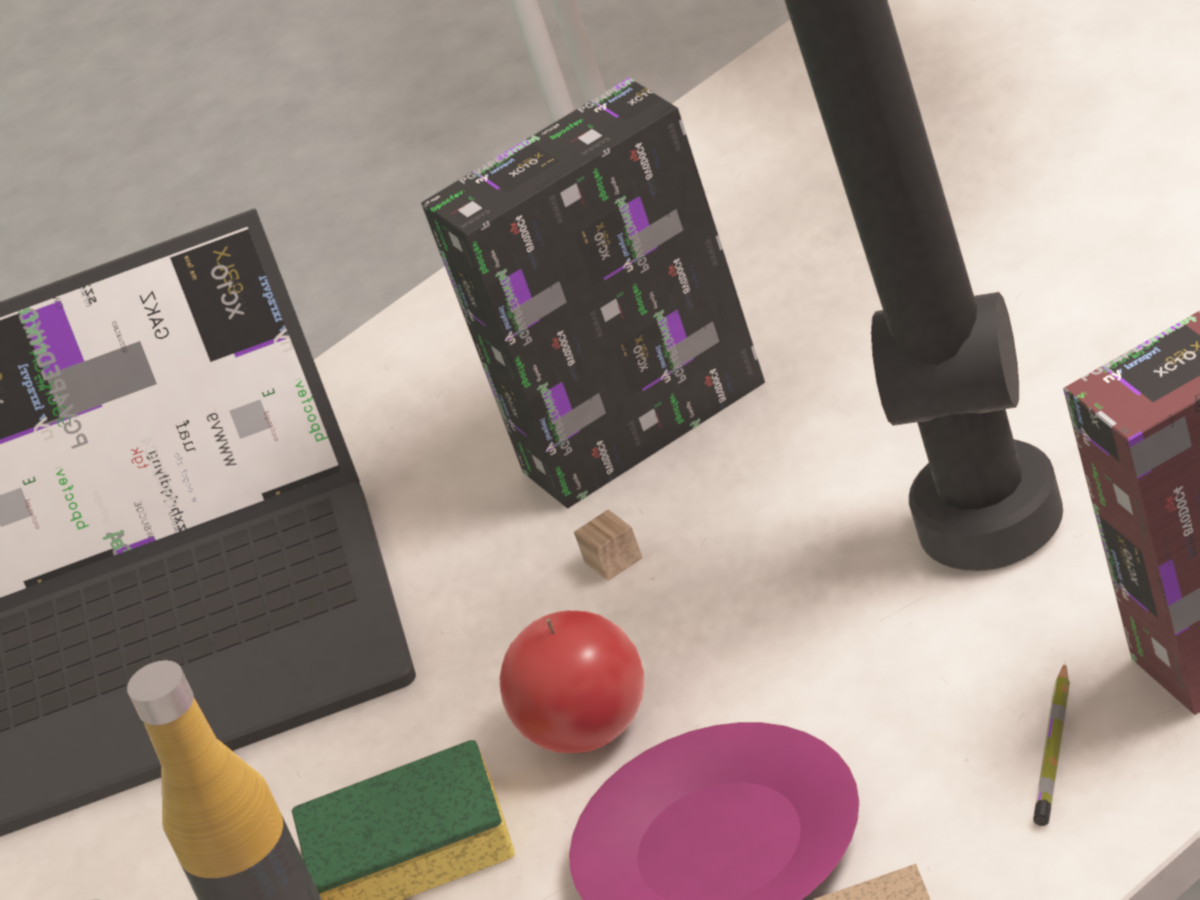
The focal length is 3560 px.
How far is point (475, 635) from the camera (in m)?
2.161
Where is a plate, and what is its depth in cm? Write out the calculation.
Pixel: (718, 818)
Endpoints: (583, 810), (858, 810)
Span in pixels = 858 - 583 = 275 px
Real span ~ 16.0 cm
Depth = focal length * real span / span in pixels = 3560 * 16.0 / 275 = 207.1 cm
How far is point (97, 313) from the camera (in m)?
2.263
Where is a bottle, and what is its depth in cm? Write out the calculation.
Pixel: (215, 801)
Endpoints: (162, 816), (256, 771)
Span in pixels = sqrt((256 - 162)**2 + (816 - 771)**2) = 104 px
Real span ~ 5.4 cm
Depth = focal length * real span / span in pixels = 3560 * 5.4 / 104 = 184.8 cm
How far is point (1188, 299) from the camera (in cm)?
222.2
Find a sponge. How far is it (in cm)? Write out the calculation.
Pixel: (405, 828)
Endpoints: (307, 868), (496, 796)
Span in pixels = sqrt((496 - 307)**2 + (868 - 796)**2) = 202 px
Real span ~ 11.3 cm
Depth = focal length * real span / span in pixels = 3560 * 11.3 / 202 = 199.1 cm
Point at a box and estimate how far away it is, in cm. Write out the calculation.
Pixel: (596, 290)
Endpoints: (473, 340), (721, 246)
Span in pixels = sqrt((721 - 473)**2 + (340 - 246)**2) = 265 px
Real span ~ 16.5 cm
Depth = focal length * real span / span in pixels = 3560 * 16.5 / 265 = 221.7 cm
